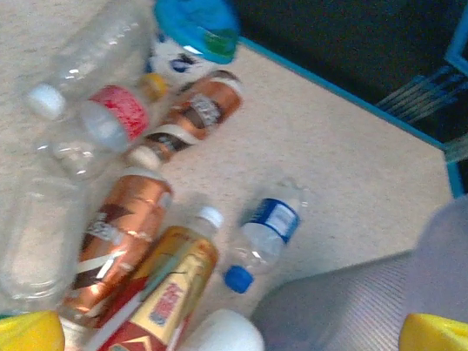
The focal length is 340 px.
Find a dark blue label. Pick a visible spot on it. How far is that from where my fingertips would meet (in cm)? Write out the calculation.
Where the fingertips would meet: at (229, 331), depth ≈ 9.3 cm
Dark blue label: at (272, 213), depth ≈ 39.8 cm
Forward = object depth − fingertip depth = 39.8 − 9.3 = 30.5 cm
Right of the fingertips ≈ 5.4 cm
Down from the fingertips ≈ -2.6 cm
Total distance = √(forward² + right² + down²) = √(30.5² + 5.4² + (-2.6)²) = 31.1 cm
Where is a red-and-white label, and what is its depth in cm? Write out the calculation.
Pixel: (119, 100)
Edge pixels: (103, 88), (144, 130)
Size in the image = √((144 − 103)² + (130 − 88)²) = 59 px
Physical size ≈ 5.5 cm
Depth = focal length × physical size ÷ size in the image = 340 × 5.5 ÷ 59 = 31.7 cm
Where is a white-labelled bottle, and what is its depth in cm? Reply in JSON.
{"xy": [257, 246], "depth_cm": 38.5}
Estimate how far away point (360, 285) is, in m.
0.29
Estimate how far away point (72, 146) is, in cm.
29.6
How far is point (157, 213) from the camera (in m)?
0.32
